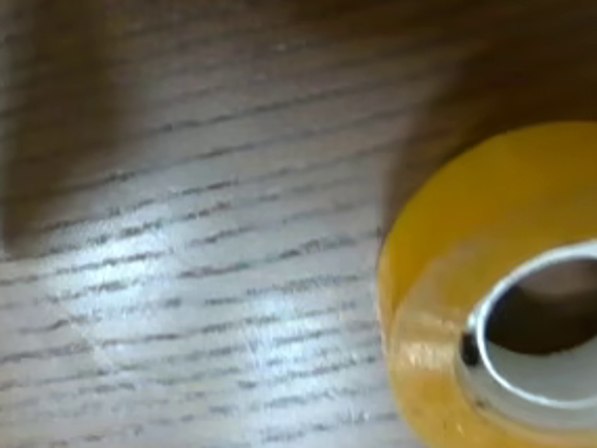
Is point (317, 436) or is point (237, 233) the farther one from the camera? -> point (317, 436)
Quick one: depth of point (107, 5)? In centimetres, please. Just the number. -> 9.4
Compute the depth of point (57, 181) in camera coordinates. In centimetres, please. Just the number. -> 10.7
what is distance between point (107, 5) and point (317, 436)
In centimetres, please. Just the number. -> 8.7
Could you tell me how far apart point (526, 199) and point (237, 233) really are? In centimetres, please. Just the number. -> 4.5
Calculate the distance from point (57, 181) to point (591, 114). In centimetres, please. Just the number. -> 8.2
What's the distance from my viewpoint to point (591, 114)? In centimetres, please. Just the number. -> 10.2
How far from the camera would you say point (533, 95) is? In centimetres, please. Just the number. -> 10.1
